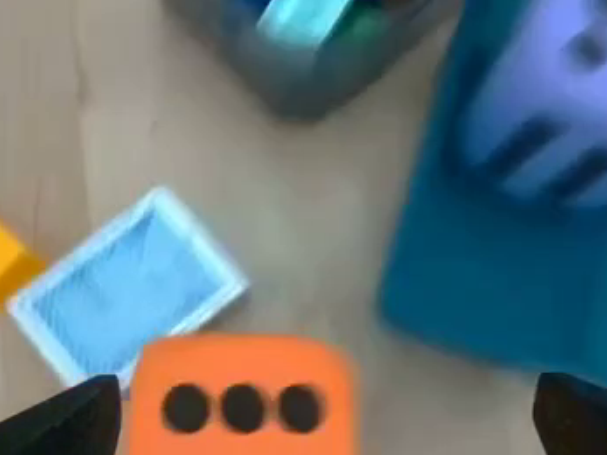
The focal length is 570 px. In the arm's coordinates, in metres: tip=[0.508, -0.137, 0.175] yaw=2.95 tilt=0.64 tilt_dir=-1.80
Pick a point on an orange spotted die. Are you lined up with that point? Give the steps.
Orange spotted die: at (240, 427)
Where the gripper would land if lowered vertically: (296, 424)
Error right in the image ≈ -0.019 m
Error up in the image ≈ -0.002 m
Image right, in the arm's axes = (cos(yaw), sin(yaw)) = (cos(2.95), sin(2.95)) = (-0.982, 0.190)
Image up, in the arm's axes = (-sin(yaw), cos(yaw)) = (-0.190, -0.982)
Move = error right · image right + error up · image up = -0.019 · (-0.982, 0.190) + (-0.002) · (-0.190, -0.982) = (0.019, -0.002) m
Target = tip + move = (0.508, -0.137) + (0.019, -0.002) = (0.527, -0.139) m
Distance to move = √(0.019² + (-0.002)²) = 0.019 m
Lined up (within 0.02 m)? 0.019 < 0.02, so yes
